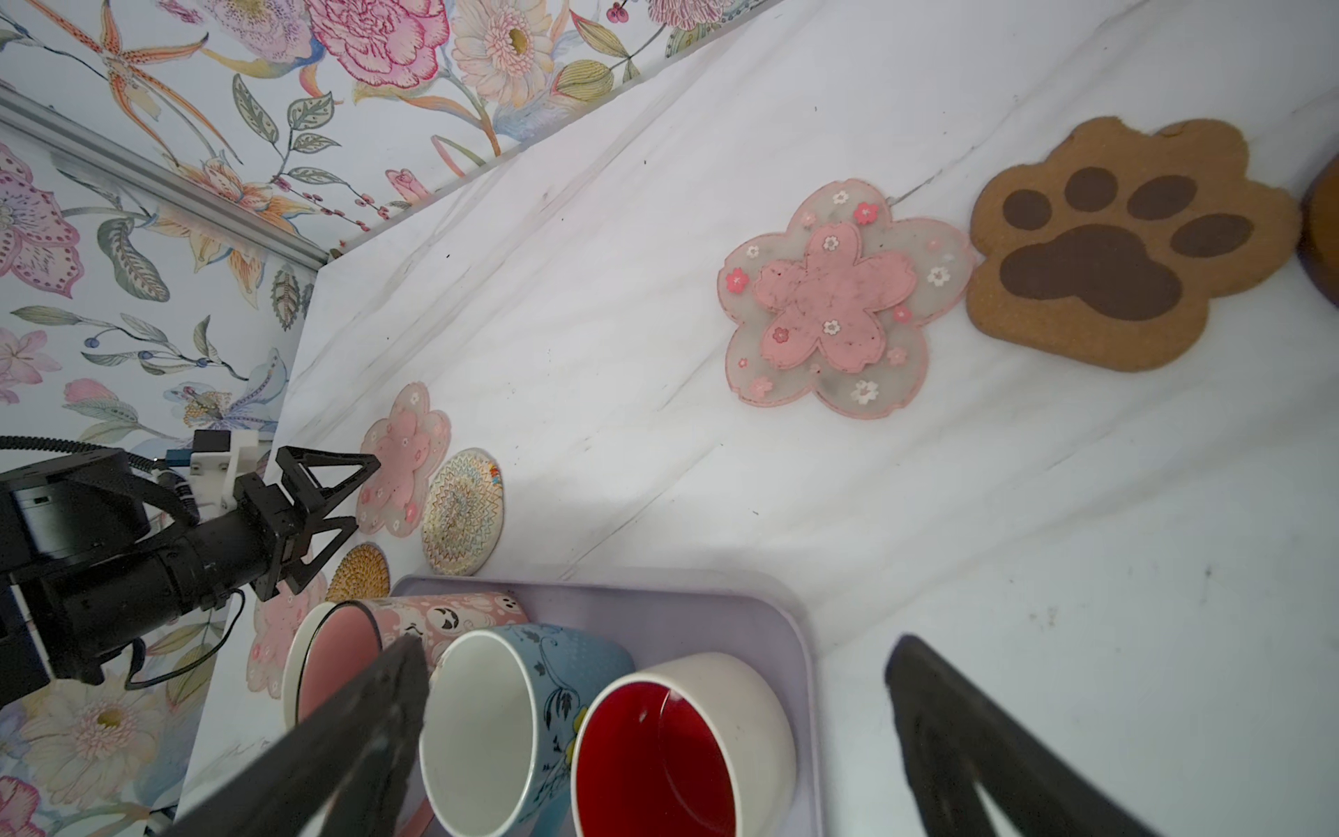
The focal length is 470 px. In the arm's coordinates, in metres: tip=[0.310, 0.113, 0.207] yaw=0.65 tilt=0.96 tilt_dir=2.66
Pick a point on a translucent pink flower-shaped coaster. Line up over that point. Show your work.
Translucent pink flower-shaped coaster: at (834, 289)
Spot straight below the gripper: (834, 616)
Offset right in the picture ~ 0.026 m
Offset up in the picture ~ 0.180 m
Picture right, in the arm's axes = (cos(yaw), sin(yaw)) = (cos(0.65), sin(0.65)) = (0.796, 0.605)
Picture up, in the arm's axes = (-sin(yaw), cos(yaw)) = (-0.605, 0.796)
Move = offset right * picture right + offset up * picture up = 0.026 * (0.796, 0.605) + 0.180 * (-0.605, 0.796) = (-0.088, 0.159) m
Target = tip + move = (0.310, 0.113) + (-0.088, 0.159) = (0.222, 0.272) m
Length of the move = sqrt((-0.088)**2 + 0.159**2) = 0.182 m
Lined up to begin with (within 0.02 m)? 0.182 >= 0.02, so no
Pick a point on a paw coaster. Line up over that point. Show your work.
Paw coaster: at (1123, 231)
Spot straight below the gripper: (834, 616)
Offset right in the picture ~ 0.158 m
Offset up in the picture ~ 0.164 m
Picture right, in the arm's axes = (cos(yaw), sin(yaw)) = (cos(0.65), sin(0.65)) = (0.796, 0.605)
Picture up, in the arm's axes = (-sin(yaw), cos(yaw)) = (-0.605, 0.796)
Move = offset right * picture right + offset up * picture up = 0.158 * (0.796, 0.605) + 0.164 * (-0.605, 0.796) = (0.027, 0.226) m
Target = tip + move = (0.310, 0.113) + (0.027, 0.226) = (0.337, 0.339) m
Length of the move = sqrt(0.027**2 + 0.226**2) = 0.228 m
Lined up to begin with (within 0.02 m)? 0.228 >= 0.02, so no
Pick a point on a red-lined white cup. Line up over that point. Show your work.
Red-lined white cup: at (685, 742)
Spot straight below the gripper: (834, 616)
Offset right in the picture ~ -0.087 m
Offset up in the picture ~ -0.062 m
Picture right, in the arm's axes = (cos(yaw), sin(yaw)) = (cos(0.65), sin(0.65)) = (0.796, 0.605)
Picture up, in the arm's axes = (-sin(yaw), cos(yaw)) = (-0.605, 0.796)
Move = offset right * picture right + offset up * picture up = -0.087 * (0.796, 0.605) + (-0.062) * (-0.605, 0.796) = (-0.032, -0.102) m
Target = tip + move = (0.310, 0.113) + (-0.032, -0.102) = (0.278, 0.011) m
Length of the move = sqrt((-0.032)**2 + (-0.102)**2) = 0.107 m
Lined up to begin with (within 0.02 m)? 0.107 >= 0.02, so no
